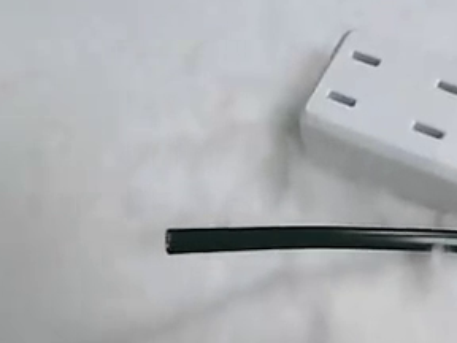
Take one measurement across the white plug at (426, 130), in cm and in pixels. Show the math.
True size ≈ 3.1 cm
Opposite edges: (401, 196), (453, 65)
Size in the image = √((453 - 401)² + (196 - 65)²) = 141 px
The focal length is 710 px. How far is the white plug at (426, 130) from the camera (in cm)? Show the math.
Distance = focal length × true size / size in the image = 710 × 3.1 / 141 = 15.6 cm
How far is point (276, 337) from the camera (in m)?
0.170
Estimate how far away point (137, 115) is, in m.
0.200
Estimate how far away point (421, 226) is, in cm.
17.1
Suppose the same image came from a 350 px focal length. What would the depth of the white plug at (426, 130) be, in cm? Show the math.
Distance = focal length × true size / size in the image = 350 × 3.1 / 141 = 7.7 cm
